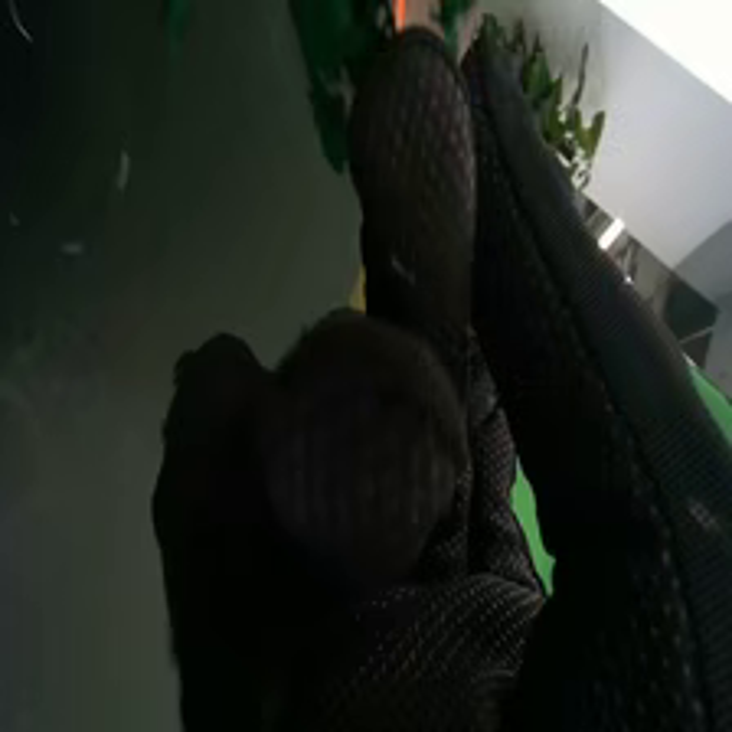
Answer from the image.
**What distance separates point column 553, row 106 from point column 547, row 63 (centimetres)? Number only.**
18

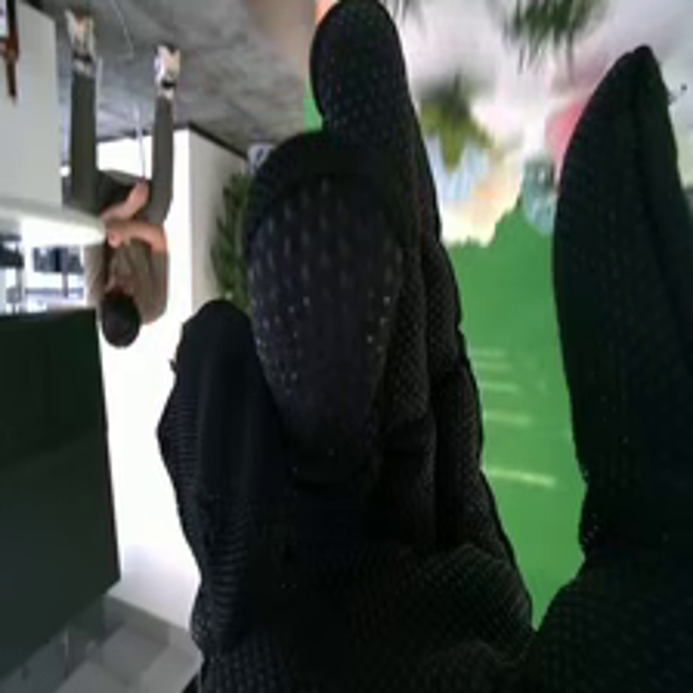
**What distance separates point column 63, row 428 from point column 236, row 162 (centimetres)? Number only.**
255

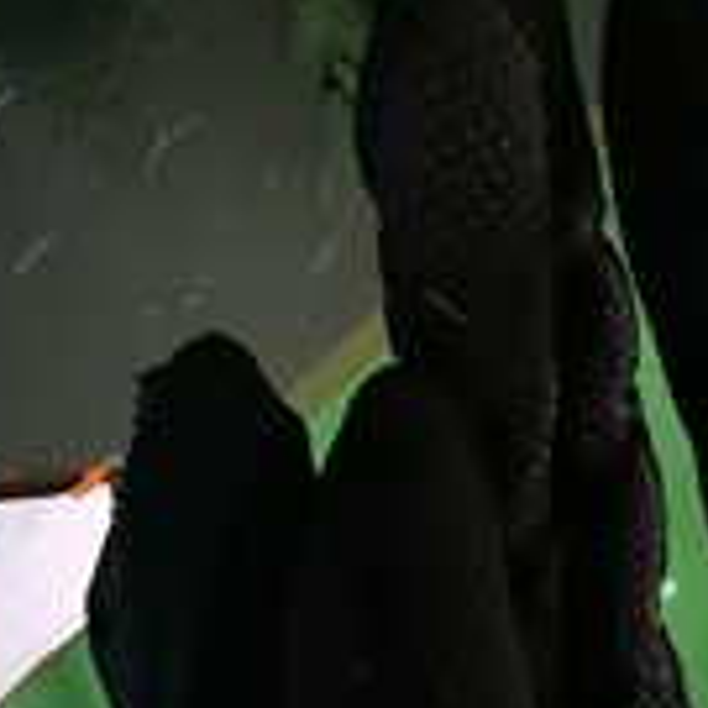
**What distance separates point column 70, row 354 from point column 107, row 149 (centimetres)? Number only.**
5

